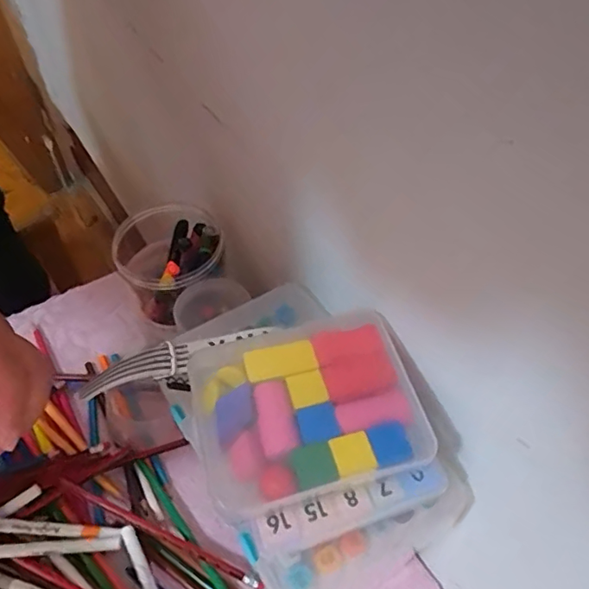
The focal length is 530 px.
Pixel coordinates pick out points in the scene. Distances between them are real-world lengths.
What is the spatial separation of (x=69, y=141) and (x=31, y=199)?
0.658 m

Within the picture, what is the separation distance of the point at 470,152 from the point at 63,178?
137.2 centimetres

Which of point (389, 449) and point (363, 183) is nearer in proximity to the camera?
point (389, 449)

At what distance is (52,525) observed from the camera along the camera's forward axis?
42.9 centimetres

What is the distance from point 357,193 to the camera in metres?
0.320

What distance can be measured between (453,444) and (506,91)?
0.699ft

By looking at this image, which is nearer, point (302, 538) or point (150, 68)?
point (302, 538)

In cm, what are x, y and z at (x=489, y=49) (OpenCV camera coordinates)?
(5.9, -7.4, 16.2)

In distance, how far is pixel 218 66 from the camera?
0.406 metres

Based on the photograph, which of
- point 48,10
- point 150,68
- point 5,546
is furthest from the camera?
point 48,10

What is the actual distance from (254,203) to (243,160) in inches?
1.44

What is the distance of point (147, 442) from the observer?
1.639 feet

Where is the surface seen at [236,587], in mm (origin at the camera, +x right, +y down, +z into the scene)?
(-46, 230, 418)

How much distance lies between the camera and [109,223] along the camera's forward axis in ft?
4.548

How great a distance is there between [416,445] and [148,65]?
45.1cm

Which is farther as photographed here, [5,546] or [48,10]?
[48,10]

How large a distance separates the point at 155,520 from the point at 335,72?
0.379 m

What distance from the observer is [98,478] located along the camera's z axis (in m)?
0.466

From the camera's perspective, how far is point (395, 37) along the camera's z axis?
226 mm

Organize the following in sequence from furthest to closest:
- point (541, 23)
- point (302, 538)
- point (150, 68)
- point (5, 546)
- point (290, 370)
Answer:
point (150, 68) > point (5, 546) > point (290, 370) > point (302, 538) > point (541, 23)

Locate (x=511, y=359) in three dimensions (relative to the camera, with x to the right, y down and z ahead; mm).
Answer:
(114, 34, 279)

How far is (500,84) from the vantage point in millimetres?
169

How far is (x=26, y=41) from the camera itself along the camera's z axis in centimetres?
116.5
